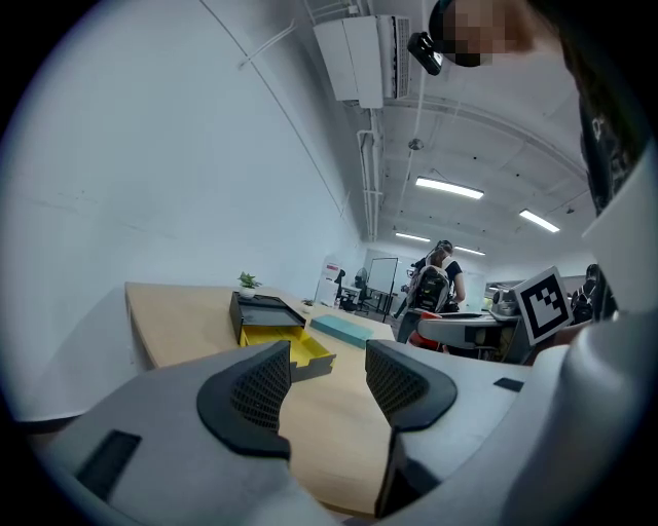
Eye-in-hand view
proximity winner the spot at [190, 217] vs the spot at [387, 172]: The spot at [190, 217].
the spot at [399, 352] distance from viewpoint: 2.9 inches.
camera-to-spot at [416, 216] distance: 195.8 inches.
